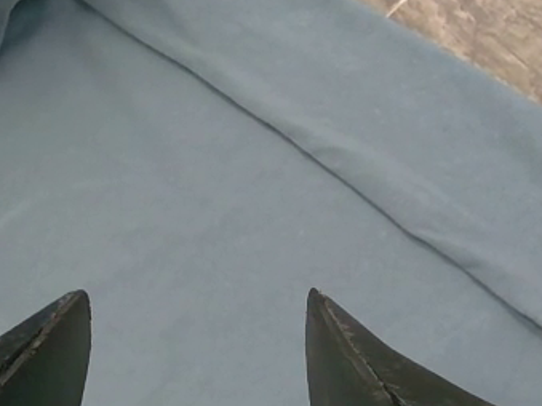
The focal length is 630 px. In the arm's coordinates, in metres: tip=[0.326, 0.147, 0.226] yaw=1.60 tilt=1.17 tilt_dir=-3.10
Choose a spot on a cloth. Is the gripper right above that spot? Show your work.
Cloth: pixel (189, 135)
Spot straight below the gripper: (226, 373)
Gap right in the image ≈ -0.023 m
Gap up in the image ≈ 0.146 m
Image right, in the arm's axes = (cos(yaw), sin(yaw)) = (cos(1.60), sin(1.60)) = (-0.029, 1.000)
Image up, in the arm's axes = (-sin(yaw), cos(yaw)) = (-1.000, -0.029)
Move = gap right · image right + gap up · image up = -0.023 · (-0.029, 1.000) + 0.146 · (-1.000, -0.029) = (-0.145, -0.027) m
Target = tip + move = (0.326, 0.147) + (-0.145, -0.027) = (0.181, 0.120) m
Length of the move = √((-0.145)² + (-0.027)²) = 0.147 m
Lined up (within 0.02 m)? 0.147 ≥ 0.02, so no
